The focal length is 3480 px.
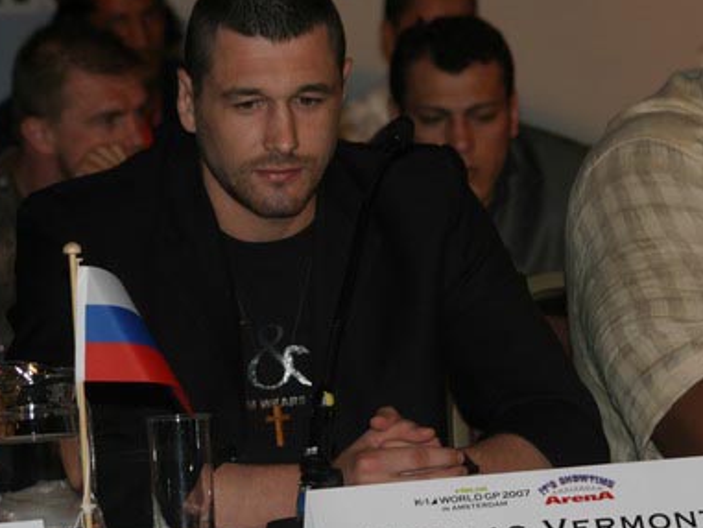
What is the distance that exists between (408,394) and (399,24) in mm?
5232

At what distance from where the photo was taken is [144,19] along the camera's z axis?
10880mm

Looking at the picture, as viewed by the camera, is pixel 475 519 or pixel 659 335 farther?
pixel 659 335

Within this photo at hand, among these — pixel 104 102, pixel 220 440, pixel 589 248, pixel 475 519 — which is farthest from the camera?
pixel 104 102

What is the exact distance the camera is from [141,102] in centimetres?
988

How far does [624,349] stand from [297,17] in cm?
92

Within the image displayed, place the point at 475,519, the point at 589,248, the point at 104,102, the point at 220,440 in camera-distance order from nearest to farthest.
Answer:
the point at 475,519 < the point at 220,440 < the point at 589,248 < the point at 104,102

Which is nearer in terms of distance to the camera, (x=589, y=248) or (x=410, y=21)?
(x=589, y=248)

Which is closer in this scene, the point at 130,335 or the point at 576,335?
the point at 130,335

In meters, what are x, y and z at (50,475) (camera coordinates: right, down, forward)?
(-0.33, 0.23, 3.77)

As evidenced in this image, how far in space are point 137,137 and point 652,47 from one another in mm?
1921

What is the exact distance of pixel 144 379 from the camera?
3815 mm

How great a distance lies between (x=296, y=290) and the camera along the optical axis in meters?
5.48

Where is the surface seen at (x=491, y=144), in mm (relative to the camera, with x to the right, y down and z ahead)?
(384, -326, 9535)

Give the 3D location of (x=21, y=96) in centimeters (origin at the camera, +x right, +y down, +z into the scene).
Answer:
(-94, -48, 996)

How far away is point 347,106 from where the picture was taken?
10742mm

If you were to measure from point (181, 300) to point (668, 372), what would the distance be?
838mm

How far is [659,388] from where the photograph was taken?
220 inches

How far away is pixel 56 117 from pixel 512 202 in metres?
1.47

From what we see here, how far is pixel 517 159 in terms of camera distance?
10689mm

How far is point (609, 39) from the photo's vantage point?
431 inches

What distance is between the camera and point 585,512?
362 cm

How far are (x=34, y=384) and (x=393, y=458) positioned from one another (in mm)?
757
